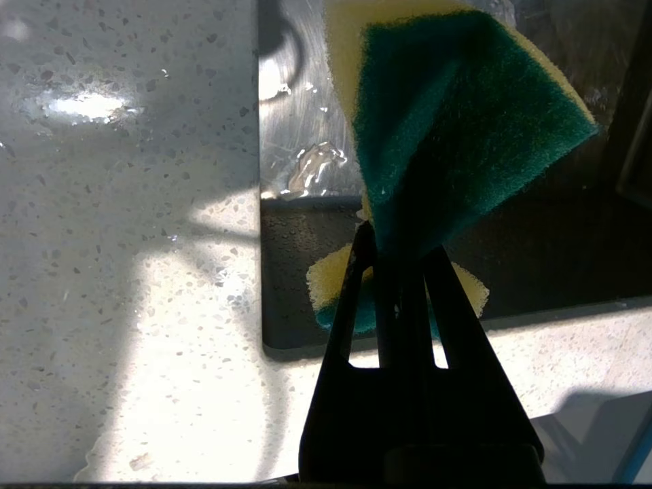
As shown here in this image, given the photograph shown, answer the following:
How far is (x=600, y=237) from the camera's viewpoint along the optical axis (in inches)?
16.58

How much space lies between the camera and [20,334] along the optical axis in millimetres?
206

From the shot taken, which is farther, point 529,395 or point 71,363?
point 529,395

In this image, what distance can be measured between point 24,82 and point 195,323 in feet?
0.40

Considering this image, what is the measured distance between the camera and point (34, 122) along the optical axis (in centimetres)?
17.2

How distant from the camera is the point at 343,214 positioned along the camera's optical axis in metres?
0.43

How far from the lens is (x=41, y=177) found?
7.11 inches

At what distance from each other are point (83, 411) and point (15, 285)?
7.8 centimetres

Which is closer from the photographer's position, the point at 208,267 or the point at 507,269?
the point at 208,267

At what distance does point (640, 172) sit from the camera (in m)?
0.50

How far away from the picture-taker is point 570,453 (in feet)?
2.15

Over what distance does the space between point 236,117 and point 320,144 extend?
0.805 feet

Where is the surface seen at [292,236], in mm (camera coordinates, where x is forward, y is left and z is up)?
(386, 29, 7)

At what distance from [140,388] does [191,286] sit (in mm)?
65

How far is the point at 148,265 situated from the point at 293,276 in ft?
0.46

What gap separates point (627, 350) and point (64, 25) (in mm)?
408

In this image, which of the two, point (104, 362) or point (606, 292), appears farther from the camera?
point (606, 292)

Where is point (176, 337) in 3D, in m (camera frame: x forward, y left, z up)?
(0.228, 0.075, -0.047)

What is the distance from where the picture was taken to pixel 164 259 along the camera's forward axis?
208 millimetres

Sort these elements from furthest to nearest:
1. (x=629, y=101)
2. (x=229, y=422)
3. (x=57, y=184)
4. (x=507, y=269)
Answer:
(x=629, y=101)
(x=507, y=269)
(x=229, y=422)
(x=57, y=184)

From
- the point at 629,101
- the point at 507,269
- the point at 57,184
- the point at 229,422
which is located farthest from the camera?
the point at 629,101

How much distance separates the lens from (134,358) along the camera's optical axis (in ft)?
0.74

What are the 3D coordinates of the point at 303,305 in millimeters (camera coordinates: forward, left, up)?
(308, 15, -42)
